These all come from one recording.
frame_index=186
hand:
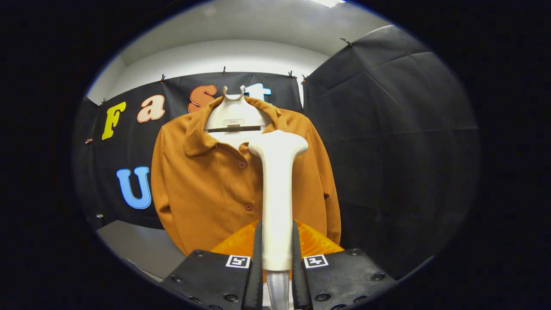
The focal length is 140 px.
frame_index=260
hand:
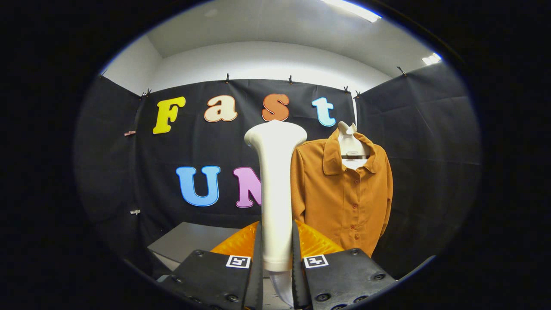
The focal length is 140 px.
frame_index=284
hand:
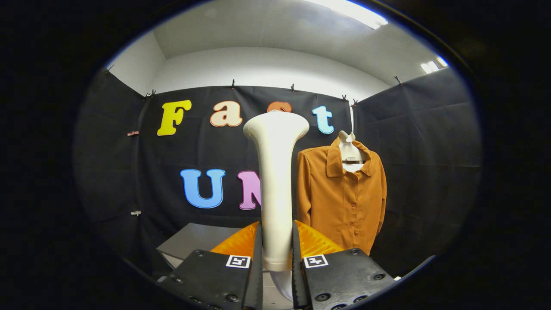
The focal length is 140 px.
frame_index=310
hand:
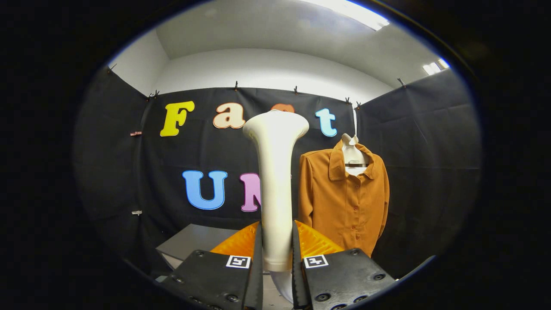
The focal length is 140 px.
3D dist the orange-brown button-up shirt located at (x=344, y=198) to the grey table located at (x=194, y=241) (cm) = 61
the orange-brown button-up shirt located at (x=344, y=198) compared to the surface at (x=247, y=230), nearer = surface at (x=247, y=230)
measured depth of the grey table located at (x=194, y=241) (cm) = 39
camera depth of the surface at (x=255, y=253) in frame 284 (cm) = 8
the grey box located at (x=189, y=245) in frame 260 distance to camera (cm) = 34
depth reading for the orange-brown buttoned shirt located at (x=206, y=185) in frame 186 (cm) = 26
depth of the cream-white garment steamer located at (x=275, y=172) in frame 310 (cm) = 13
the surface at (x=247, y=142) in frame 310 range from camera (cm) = 95
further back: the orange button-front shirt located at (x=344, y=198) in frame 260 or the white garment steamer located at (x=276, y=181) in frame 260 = orange button-front shirt
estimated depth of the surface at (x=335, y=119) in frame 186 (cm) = 77
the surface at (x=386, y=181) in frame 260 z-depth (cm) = 43
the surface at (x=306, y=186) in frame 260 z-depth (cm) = 40
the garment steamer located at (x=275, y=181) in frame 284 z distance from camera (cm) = 13
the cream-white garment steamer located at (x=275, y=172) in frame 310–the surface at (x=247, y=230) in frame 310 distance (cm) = 7
